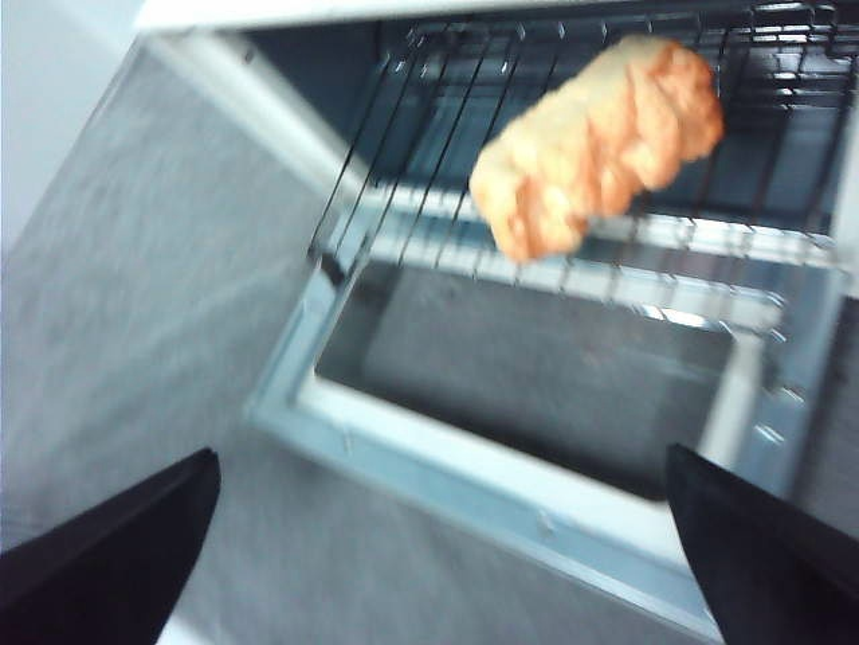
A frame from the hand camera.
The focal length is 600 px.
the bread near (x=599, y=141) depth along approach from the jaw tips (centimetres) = 13.9
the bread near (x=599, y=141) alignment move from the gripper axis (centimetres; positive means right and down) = (+6.1, -5.2)
